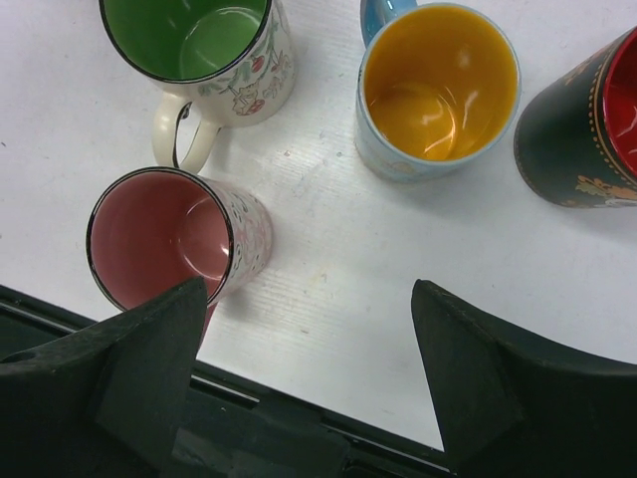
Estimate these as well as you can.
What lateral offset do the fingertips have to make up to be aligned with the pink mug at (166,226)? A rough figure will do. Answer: left by 11 centimeters
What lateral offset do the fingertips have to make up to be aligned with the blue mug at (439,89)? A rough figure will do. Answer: right by 10 centimeters
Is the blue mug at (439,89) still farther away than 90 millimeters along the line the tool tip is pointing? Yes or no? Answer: yes
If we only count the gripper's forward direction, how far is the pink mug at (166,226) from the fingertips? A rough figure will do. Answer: 12 centimeters
